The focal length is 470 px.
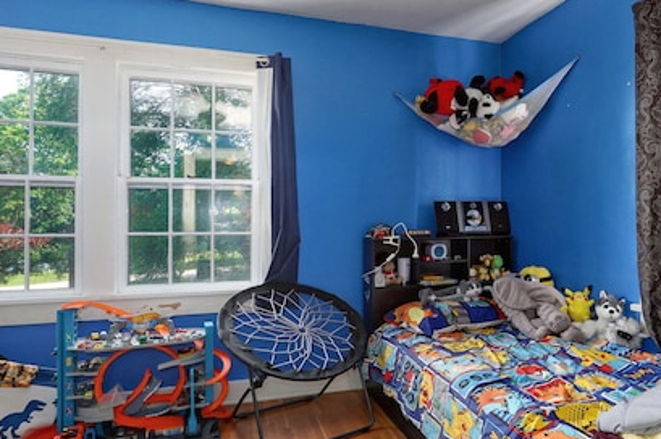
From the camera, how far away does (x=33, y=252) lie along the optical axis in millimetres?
3098

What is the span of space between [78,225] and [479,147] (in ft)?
9.40

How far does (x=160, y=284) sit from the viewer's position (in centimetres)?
327

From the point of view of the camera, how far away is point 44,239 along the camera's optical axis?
3.11 meters

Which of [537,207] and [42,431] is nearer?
[42,431]

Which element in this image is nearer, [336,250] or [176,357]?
[176,357]

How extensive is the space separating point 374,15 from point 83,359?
2.79 metres

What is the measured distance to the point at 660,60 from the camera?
7.05 feet

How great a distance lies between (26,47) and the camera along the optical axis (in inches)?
117

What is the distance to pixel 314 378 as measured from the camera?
2.55 metres

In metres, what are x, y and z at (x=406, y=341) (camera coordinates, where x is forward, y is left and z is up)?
(2.76, -0.46, -0.72)

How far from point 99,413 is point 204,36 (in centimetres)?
234

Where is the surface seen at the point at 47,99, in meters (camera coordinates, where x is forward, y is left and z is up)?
(3.10, 1.72, 0.75)

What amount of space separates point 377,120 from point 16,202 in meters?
2.35

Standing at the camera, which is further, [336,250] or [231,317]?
[336,250]

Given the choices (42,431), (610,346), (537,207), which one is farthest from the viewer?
(537,207)

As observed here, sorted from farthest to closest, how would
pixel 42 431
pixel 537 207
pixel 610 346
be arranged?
pixel 537 207
pixel 42 431
pixel 610 346

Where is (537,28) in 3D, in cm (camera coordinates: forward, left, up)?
(320, -150, 138)

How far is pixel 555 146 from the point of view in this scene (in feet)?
9.97

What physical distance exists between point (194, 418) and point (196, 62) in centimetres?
218

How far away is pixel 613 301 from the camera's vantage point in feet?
8.11

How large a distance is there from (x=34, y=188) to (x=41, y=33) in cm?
92

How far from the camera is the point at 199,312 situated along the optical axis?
321cm
